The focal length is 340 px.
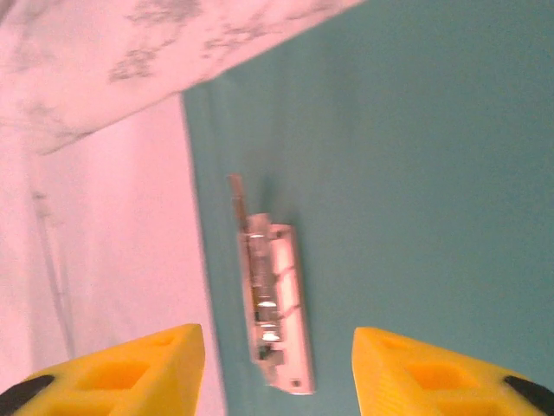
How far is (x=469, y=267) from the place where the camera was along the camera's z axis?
0.151 m

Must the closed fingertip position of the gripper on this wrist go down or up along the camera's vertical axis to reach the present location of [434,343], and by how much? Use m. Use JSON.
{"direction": "down", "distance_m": 0.027}

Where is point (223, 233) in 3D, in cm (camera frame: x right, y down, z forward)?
(-3.6, 1.5, 23.1)

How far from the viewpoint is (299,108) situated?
0.195 m

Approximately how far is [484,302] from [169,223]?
20.8 centimetres

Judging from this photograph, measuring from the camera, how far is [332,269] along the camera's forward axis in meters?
0.188

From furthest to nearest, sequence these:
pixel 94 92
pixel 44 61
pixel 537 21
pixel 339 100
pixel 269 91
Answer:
pixel 44 61
pixel 94 92
pixel 269 91
pixel 339 100
pixel 537 21

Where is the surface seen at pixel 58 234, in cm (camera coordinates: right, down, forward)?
(-23.3, 2.5, 36.1)

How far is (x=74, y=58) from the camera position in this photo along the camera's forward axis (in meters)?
0.332

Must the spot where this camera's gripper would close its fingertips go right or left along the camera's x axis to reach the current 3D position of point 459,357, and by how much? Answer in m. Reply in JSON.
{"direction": "right", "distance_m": 0.038}

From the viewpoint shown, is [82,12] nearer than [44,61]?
Yes

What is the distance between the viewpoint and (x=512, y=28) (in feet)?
0.459

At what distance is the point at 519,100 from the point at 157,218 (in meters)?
0.238

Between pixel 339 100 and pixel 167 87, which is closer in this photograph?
pixel 339 100

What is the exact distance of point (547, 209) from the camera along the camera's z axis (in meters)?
0.136

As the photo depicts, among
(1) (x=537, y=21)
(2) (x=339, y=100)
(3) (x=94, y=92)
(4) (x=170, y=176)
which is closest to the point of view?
(1) (x=537, y=21)

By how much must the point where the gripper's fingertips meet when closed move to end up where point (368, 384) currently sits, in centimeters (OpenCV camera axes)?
(2.1, 0.5, -1.4)

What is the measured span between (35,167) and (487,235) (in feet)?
1.448

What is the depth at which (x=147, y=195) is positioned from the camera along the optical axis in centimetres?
27.3

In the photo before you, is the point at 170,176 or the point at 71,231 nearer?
the point at 170,176

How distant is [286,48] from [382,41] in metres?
0.056

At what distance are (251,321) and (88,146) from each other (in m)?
0.233

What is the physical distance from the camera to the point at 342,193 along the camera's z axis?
183 mm

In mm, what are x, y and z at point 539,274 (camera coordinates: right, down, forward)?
(107, 26, 138)

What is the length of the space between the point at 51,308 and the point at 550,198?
449 mm

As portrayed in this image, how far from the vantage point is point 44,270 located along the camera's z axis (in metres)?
0.382

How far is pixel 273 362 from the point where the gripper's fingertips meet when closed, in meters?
0.128
